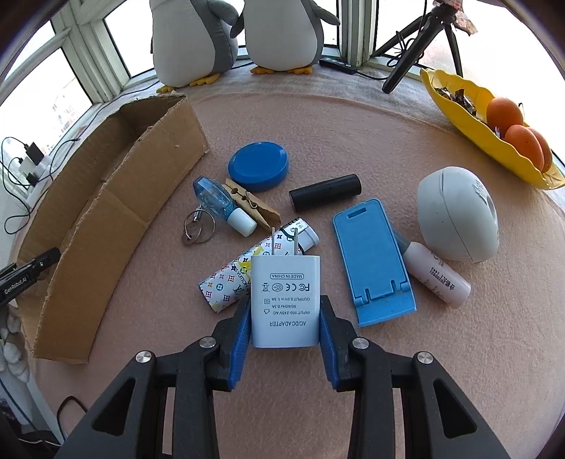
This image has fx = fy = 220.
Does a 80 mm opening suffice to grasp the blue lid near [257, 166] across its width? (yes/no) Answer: Yes
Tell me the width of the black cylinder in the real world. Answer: ~16 mm
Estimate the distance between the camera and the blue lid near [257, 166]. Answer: ~163 mm
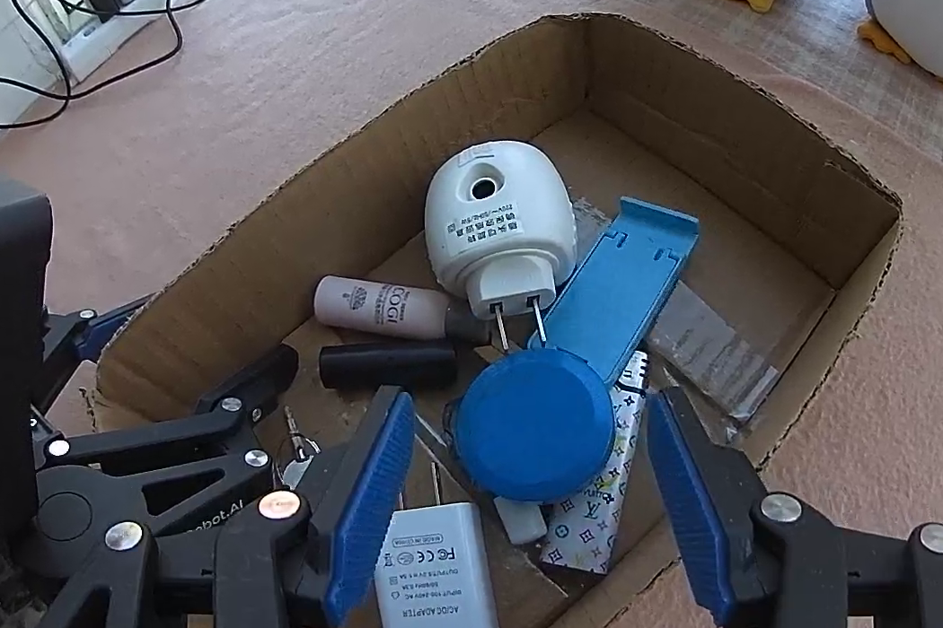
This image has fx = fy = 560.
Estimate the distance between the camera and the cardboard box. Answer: ~254 mm
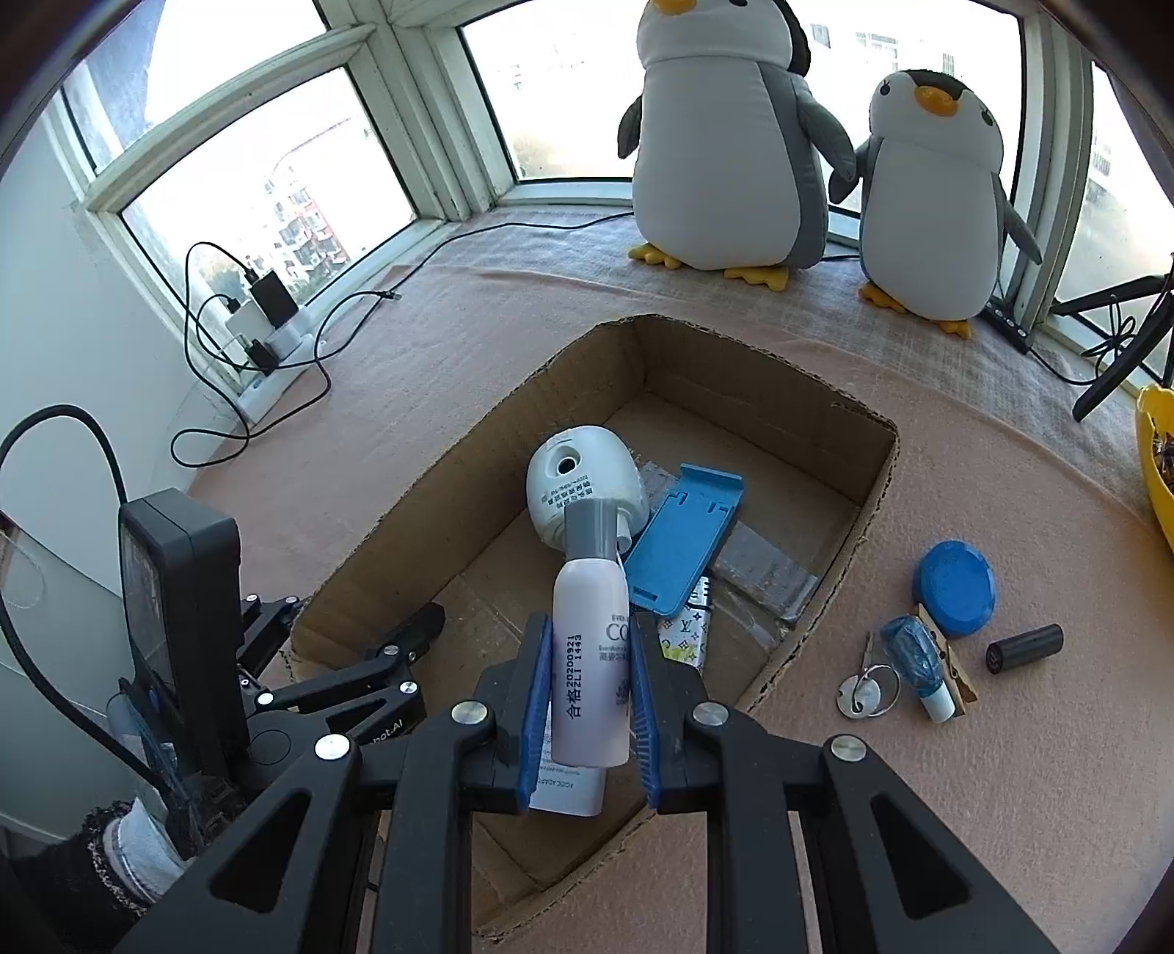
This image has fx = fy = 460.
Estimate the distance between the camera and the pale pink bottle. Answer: ~109 mm
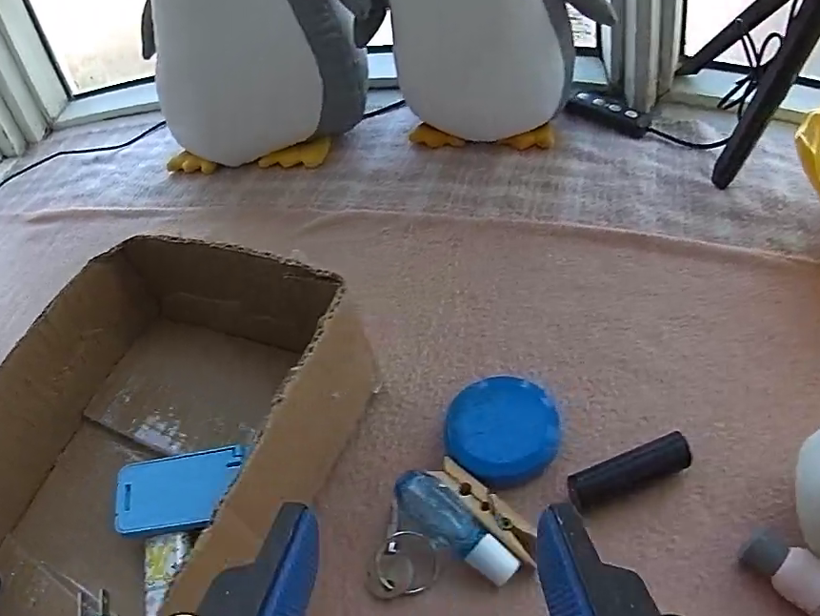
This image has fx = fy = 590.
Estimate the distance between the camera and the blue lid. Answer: ~244 mm
